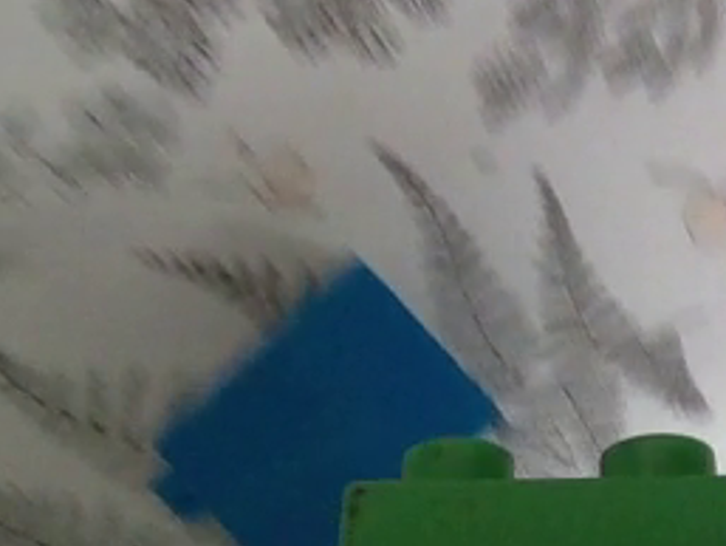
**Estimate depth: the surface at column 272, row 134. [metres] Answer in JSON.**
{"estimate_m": 0.194}

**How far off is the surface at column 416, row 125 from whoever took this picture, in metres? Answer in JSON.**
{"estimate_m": 0.191}

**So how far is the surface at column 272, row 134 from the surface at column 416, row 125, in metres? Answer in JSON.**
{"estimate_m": 0.025}

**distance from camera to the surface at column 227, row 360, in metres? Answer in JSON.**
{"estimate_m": 0.191}

